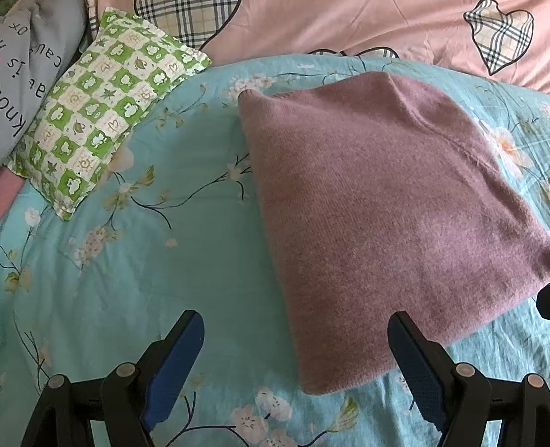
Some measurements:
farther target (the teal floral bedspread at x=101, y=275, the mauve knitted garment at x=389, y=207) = The teal floral bedspread.
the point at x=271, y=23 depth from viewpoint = 36.8 centimeters.
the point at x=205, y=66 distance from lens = 42.4 centimeters.
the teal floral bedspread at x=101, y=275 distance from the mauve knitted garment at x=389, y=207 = 26.0 centimeters.
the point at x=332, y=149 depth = 20.7 centimeters.
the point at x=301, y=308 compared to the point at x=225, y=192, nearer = The point at x=301, y=308.
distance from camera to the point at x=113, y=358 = 17.5 centimeters.
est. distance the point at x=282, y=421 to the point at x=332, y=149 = 20.0 centimeters.
